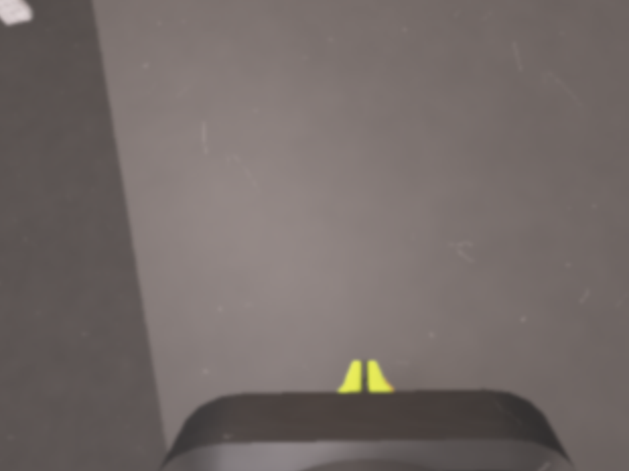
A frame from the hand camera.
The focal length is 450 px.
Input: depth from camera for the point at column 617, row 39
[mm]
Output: 539 mm
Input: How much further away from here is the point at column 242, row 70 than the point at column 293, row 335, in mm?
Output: 139 mm
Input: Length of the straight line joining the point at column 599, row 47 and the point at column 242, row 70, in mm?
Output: 426 mm
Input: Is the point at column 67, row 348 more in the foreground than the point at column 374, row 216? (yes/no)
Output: No
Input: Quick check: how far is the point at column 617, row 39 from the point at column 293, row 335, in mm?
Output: 518 mm
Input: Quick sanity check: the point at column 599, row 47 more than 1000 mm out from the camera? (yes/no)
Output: No
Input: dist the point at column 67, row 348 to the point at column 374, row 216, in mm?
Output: 1306 mm
